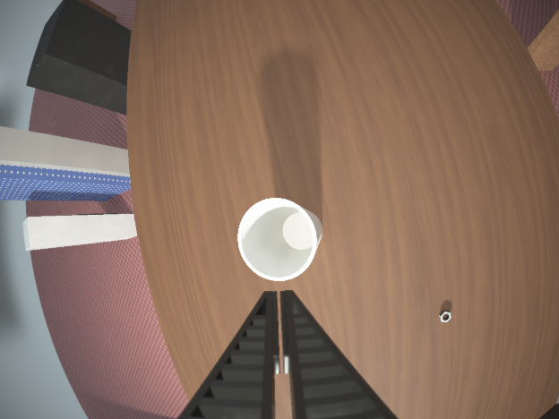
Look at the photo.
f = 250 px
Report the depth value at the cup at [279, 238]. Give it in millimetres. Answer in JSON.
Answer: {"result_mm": 288}
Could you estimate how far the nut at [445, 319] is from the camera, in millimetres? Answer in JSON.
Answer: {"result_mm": 235}
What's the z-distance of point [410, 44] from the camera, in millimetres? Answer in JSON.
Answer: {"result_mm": 246}
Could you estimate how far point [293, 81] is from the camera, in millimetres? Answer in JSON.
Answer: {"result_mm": 298}
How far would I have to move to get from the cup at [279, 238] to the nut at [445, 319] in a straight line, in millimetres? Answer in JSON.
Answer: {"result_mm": 224}
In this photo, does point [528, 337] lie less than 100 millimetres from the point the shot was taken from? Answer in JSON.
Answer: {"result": false}
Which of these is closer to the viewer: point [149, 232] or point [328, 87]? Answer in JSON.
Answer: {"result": "point [328, 87]"}
